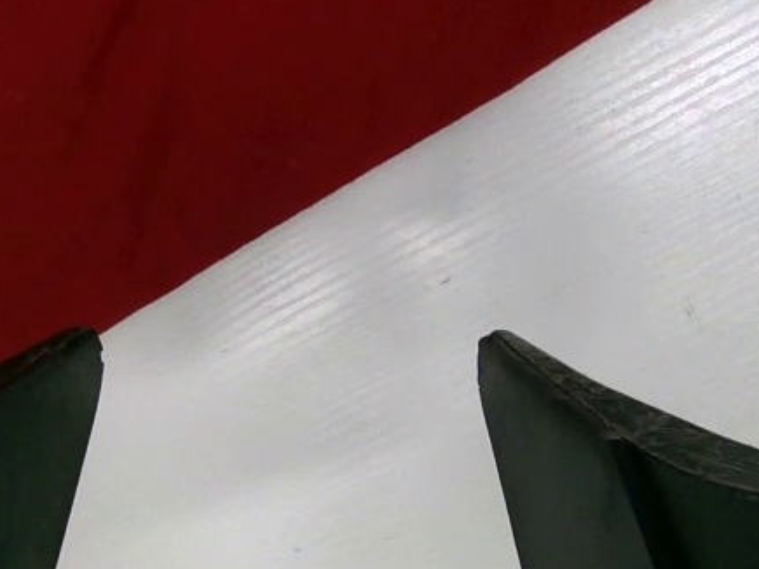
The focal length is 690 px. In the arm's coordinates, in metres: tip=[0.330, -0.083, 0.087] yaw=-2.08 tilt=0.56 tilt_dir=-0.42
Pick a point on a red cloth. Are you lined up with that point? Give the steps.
Red cloth: at (60, 61)
Going straight down, the gripper lands at: (310, 238)
Offset right in the image: about -0.071 m
Offset up in the image: about 0.055 m
Image right, in the arm's axes = (cos(yaw), sin(yaw)) = (cos(-2.08), sin(-2.08)) = (-0.487, -0.873)
Image up, in the arm's axes = (-sin(yaw), cos(yaw)) = (0.873, -0.487)
Move = offset right * image right + offset up * image up = -0.071 * (-0.487, -0.873) + 0.055 * (0.873, -0.487) = (0.083, 0.035) m
Target = tip + move = (0.330, -0.083) + (0.083, 0.035) = (0.413, -0.048) m
Distance to move = sqrt(0.083^2 + 0.035^2) = 0.090 m
Lined up (within 0.02 m)? 0.090 >= 0.02, so no
